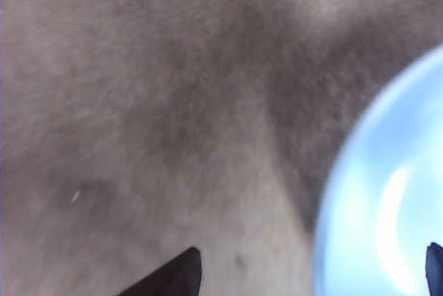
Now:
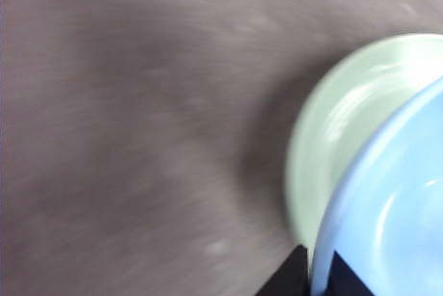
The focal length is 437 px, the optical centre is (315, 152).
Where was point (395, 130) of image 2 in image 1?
moved
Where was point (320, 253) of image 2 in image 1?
moved
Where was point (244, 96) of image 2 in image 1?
out of view
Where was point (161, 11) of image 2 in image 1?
out of view
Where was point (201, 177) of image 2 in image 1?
out of view
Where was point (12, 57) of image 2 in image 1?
out of view
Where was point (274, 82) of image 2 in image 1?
out of view
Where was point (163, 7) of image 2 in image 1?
out of view
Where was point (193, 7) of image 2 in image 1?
out of view
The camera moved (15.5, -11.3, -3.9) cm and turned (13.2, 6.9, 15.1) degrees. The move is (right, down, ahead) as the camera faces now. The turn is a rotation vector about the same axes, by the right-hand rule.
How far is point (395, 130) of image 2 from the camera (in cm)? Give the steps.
Same point in image 1: it moved, so can't triangulate
Depth by eye: about 11.2 cm
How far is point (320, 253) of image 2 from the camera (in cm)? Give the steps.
Same point in image 1: it moved, so can't triangulate
Depth by eye: about 10.3 cm
